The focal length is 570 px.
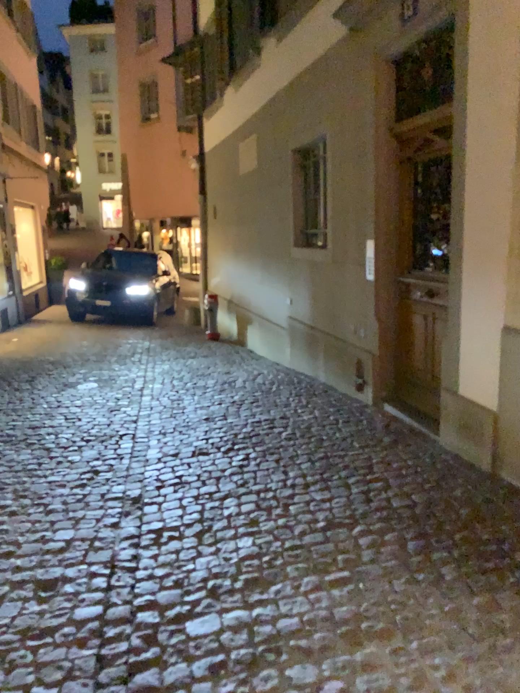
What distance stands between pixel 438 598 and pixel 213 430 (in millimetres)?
2422

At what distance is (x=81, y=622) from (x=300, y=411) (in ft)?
8.81

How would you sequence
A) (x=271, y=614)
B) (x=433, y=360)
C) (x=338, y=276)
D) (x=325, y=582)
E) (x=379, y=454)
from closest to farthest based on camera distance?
(x=271, y=614) < (x=325, y=582) < (x=379, y=454) < (x=433, y=360) < (x=338, y=276)

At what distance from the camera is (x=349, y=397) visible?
4.86 m

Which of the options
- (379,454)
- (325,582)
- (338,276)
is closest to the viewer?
(325,582)

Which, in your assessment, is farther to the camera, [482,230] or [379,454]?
[379,454]

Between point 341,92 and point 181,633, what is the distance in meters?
3.97

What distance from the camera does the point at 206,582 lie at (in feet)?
7.50

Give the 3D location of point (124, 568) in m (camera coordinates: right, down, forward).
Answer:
(-0.57, 0.98, 2.44)

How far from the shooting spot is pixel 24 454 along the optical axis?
12.8ft

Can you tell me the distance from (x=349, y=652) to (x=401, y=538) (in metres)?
0.73

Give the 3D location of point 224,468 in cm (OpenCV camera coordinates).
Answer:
(-21, 79, 348)

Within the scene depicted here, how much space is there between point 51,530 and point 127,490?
53cm

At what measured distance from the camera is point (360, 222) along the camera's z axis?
178 inches

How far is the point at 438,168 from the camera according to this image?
369 cm

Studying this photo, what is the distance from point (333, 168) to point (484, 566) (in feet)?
11.1

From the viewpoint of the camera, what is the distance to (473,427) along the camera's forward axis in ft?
10.3

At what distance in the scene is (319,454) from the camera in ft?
11.7

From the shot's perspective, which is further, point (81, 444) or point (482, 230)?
point (81, 444)

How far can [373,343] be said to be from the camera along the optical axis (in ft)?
14.6

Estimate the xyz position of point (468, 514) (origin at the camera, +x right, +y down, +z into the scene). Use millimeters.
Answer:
(959, 803, 2609)

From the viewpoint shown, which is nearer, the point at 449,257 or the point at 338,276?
the point at 449,257

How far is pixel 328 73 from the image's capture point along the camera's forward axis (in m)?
4.62
